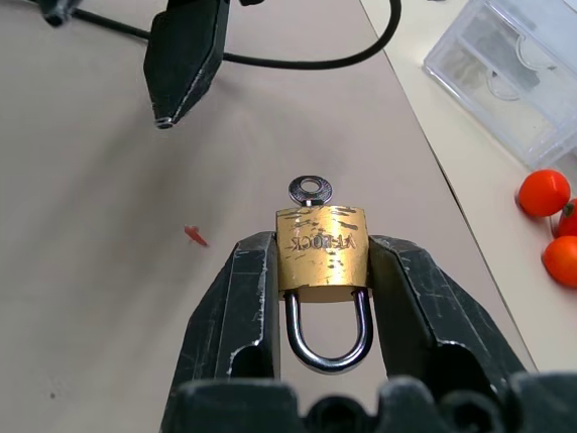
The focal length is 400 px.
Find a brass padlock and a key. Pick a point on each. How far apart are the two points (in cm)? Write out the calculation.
Brass padlock: pixel (323, 246), depth ≈ 9.7 cm
Key: pixel (308, 191), depth ≈ 11.3 cm
Offset in the image plane ≈ 1.5 cm
Depth offset = 11.3 - 9.7 = 1.6 cm
Straight-line distance = √(offset in the image plane² + depth offset²) = √(1.5² + 1.6²) = 2.2 cm
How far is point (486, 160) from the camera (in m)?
0.376
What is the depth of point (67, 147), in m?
0.207
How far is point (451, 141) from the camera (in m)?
0.370
